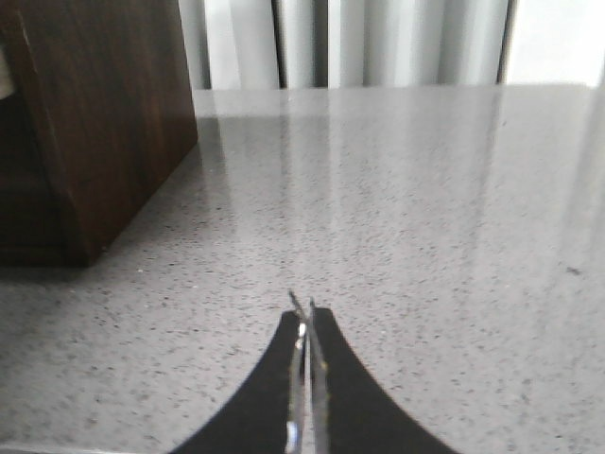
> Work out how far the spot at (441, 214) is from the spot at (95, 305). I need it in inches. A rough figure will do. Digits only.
10
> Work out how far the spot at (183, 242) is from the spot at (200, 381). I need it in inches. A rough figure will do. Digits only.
5
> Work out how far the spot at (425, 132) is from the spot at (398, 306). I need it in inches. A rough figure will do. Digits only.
12
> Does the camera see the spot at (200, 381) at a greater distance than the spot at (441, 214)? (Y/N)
N.
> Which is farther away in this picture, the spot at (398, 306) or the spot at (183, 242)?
spot at (183, 242)
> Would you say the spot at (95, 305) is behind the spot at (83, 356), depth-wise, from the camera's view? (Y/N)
Y.
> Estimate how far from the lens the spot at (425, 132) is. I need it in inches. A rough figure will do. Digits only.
21
